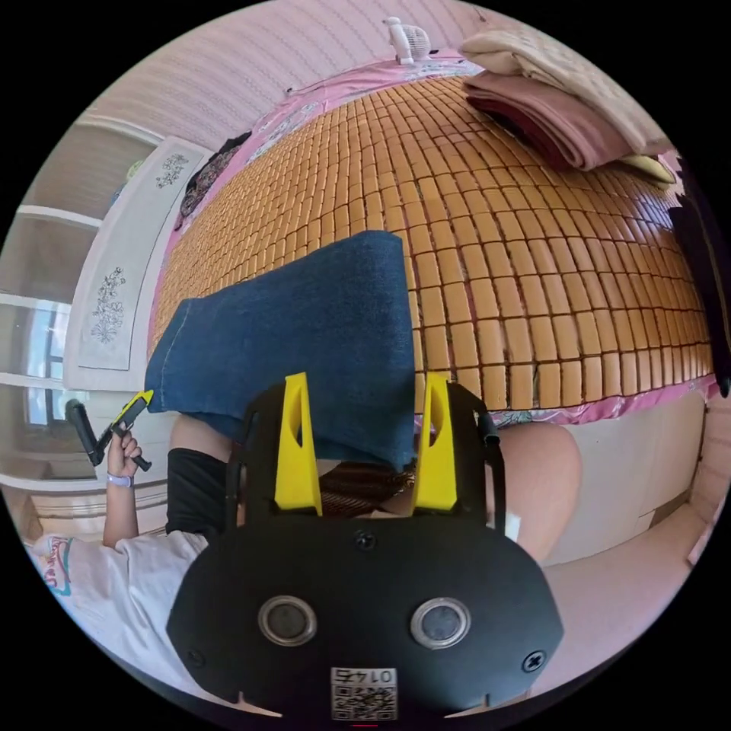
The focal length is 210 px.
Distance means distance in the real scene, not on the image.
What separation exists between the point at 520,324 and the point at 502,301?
0.023 metres

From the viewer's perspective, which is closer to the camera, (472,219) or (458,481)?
(458,481)

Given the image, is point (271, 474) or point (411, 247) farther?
point (411, 247)

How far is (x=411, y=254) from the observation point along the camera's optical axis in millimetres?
180

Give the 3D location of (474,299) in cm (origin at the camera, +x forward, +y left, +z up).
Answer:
(15.4, -8.6, 5.8)

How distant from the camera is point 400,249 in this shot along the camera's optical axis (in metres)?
0.175

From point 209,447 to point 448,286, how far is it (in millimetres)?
493

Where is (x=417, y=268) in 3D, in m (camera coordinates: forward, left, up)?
(0.176, -0.045, 0.093)

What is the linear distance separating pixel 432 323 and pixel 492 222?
116 millimetres

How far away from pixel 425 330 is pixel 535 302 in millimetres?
96

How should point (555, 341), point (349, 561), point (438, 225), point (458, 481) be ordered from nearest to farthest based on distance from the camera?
point (349, 561)
point (458, 481)
point (555, 341)
point (438, 225)

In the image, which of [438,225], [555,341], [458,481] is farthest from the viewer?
[438,225]

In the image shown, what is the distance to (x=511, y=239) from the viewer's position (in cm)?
14.0

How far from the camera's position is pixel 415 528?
0.046 meters

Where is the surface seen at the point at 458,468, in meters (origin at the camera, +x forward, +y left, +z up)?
(0.067, -0.032, -0.034)

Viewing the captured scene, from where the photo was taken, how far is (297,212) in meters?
0.264

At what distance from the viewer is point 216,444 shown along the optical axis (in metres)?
0.372

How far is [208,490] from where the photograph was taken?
0.274 m

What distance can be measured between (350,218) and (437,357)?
0.622ft

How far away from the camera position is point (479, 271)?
0.502 feet

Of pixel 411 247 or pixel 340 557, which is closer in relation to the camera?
pixel 340 557

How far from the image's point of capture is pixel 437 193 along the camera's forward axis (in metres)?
0.170

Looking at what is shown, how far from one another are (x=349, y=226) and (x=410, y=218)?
0.073 meters
